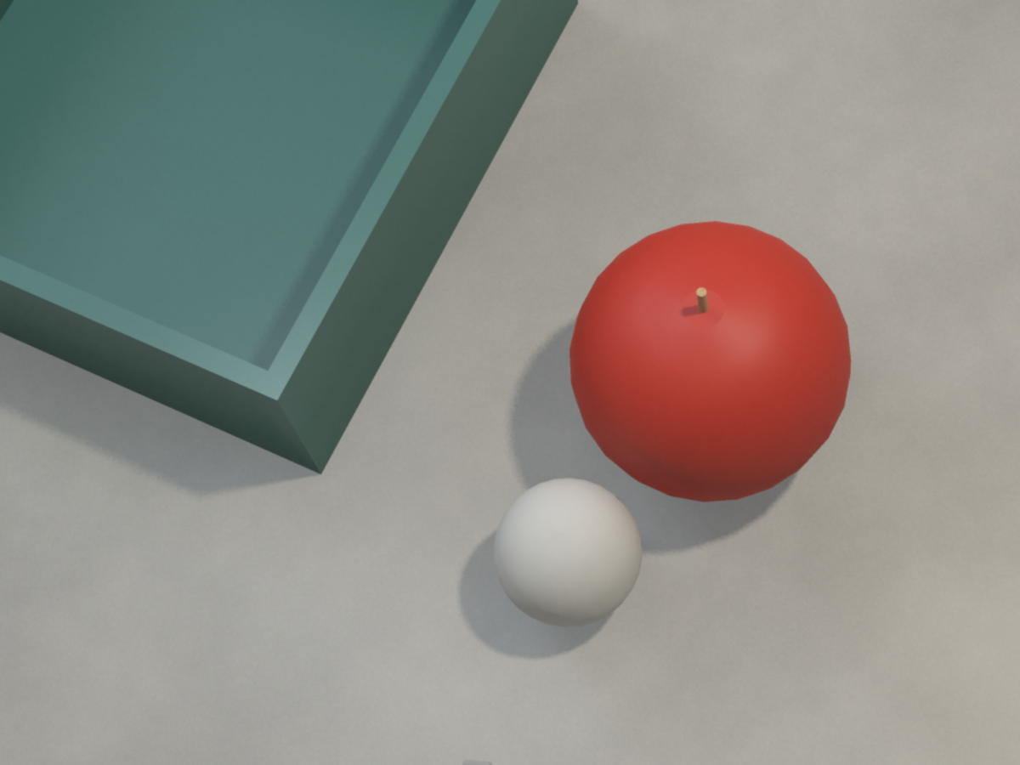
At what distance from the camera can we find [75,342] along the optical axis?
644 mm

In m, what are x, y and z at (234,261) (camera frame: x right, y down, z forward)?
(-0.082, -0.036, 0.674)

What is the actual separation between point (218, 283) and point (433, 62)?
95 millimetres

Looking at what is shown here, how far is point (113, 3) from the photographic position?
2.344 feet

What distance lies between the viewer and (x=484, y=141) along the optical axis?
0.667 meters

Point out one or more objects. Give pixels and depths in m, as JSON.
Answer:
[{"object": "ball", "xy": [567, 552], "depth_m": 0.589}]

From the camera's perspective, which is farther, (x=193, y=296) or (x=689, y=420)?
(x=193, y=296)

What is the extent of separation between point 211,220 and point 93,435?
0.074 meters

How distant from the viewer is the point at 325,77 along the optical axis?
694mm

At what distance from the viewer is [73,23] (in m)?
0.713

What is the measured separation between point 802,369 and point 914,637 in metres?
0.085

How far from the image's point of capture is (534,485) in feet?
2.094

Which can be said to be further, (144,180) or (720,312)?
(144,180)

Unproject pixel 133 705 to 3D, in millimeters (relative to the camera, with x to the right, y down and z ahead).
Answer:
(-104, 90, 629)

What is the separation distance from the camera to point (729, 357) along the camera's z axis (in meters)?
0.573

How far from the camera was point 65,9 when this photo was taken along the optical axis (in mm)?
716

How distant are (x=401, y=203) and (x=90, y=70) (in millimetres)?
139

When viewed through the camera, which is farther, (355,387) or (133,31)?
(133,31)
